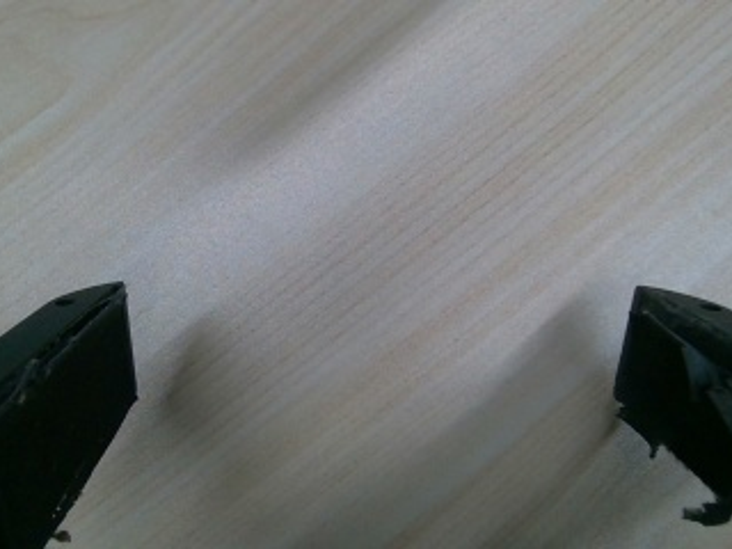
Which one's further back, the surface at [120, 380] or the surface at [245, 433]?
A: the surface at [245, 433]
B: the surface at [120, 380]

A

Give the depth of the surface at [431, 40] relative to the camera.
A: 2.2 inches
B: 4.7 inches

B

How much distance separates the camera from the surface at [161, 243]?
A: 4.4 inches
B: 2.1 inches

A

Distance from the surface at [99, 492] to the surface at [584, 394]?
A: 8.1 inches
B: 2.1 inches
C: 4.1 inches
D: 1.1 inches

C

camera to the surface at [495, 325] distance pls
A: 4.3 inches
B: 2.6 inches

A

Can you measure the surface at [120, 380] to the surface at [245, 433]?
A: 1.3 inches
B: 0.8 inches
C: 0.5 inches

A

